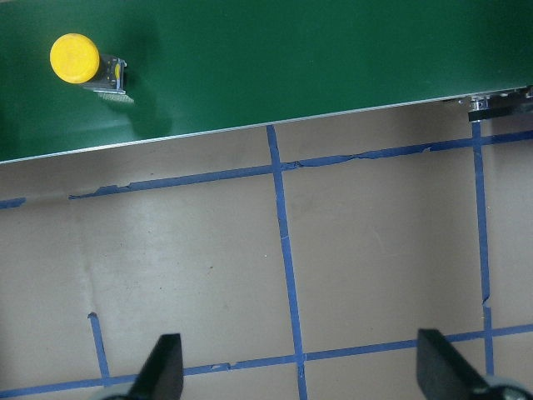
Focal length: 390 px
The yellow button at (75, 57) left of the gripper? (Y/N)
Y.

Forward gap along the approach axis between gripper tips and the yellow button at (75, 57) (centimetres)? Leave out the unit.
16.1

